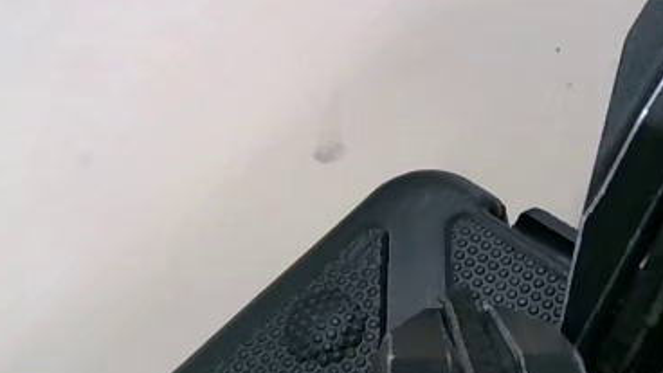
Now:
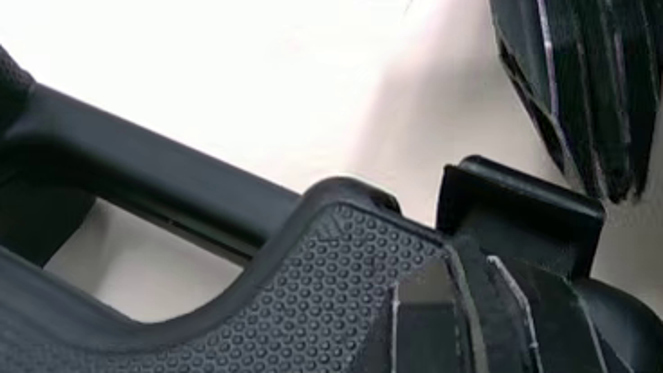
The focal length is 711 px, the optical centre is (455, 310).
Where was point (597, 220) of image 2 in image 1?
moved
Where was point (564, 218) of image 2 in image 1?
moved
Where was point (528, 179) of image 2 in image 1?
moved
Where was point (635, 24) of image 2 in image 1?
moved
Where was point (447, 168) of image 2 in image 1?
moved
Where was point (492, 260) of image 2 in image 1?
on the gripper
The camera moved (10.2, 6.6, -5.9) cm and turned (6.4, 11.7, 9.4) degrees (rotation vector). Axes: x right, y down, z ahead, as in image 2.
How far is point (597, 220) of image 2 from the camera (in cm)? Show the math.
Same point in image 1: it moved, so can't triangulate
Depth ≈ 12.2 cm
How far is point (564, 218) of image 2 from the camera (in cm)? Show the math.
Same point in image 1: it moved, so can't triangulate
Depth ≈ 12.2 cm
